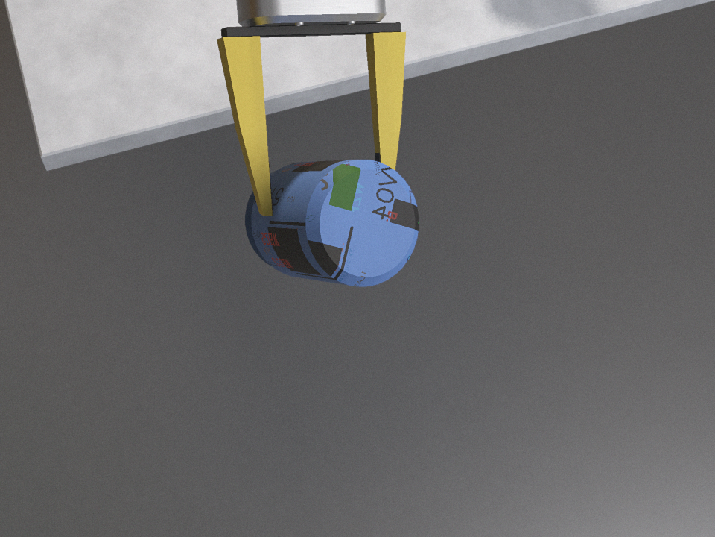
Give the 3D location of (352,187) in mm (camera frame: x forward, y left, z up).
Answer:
(717, 3, 46)

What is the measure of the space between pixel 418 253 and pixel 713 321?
1.654ft

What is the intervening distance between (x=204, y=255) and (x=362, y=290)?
0.275 m

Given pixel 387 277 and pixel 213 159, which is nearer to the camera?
pixel 387 277

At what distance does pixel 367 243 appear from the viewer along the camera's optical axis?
0.724 metres

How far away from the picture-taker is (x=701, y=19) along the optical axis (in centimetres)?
233.5

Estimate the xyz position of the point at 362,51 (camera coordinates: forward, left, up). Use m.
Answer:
(1.232, -0.005, 0.213)

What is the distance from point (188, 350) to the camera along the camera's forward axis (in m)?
2.054

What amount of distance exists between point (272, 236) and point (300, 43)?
518 mm

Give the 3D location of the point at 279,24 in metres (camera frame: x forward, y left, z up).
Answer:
(0.742, 0.046, 0.144)

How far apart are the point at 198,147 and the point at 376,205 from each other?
4.996 ft

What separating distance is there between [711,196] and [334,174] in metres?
1.600

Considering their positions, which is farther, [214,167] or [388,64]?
[214,167]

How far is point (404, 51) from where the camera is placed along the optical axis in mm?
783

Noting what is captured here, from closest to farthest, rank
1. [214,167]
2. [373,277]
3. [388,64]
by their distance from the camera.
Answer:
[373,277] < [388,64] < [214,167]

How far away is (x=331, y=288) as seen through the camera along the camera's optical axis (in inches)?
82.80

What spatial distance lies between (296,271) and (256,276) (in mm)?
1354

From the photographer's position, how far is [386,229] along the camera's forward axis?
28.69 inches

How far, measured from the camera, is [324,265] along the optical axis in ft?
2.352

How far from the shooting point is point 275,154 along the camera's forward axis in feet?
7.236

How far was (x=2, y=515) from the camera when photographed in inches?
76.36

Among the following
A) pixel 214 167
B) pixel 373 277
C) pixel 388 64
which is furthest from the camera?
pixel 214 167
